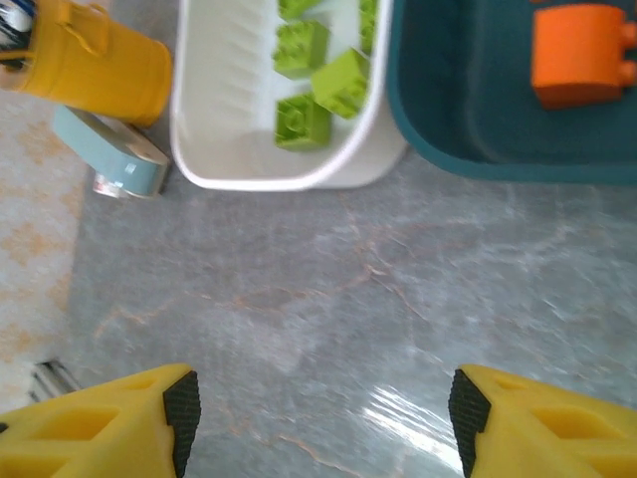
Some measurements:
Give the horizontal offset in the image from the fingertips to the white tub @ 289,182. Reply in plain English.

1.7 centimeters to the left or so.

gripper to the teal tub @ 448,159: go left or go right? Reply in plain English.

Right, no doubt.

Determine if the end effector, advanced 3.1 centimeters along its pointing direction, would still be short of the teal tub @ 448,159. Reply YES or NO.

YES

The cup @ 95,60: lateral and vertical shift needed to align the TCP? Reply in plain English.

Approximately 19.8 centimeters to the left and 6.3 centimeters up.

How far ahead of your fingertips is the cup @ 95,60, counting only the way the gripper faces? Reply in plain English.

It's 29.9 centimeters.

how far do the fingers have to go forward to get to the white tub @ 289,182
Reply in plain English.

Roughly 11.9 centimeters.

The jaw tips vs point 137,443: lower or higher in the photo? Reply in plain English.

In the photo, the jaw tips appear higher than point 137,443.

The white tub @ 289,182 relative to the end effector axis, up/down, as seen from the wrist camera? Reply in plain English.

Target offset 1.1 centimeters up.

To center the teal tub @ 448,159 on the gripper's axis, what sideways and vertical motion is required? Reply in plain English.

To center the teal tub @ 448,159 on the tool axis, the gripper moves 4.7 centimeters to the right and 3.4 centimeters up.

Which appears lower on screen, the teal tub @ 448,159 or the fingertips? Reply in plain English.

In the camera image, the fingertips appear lower than the teal tub @ 448,159.

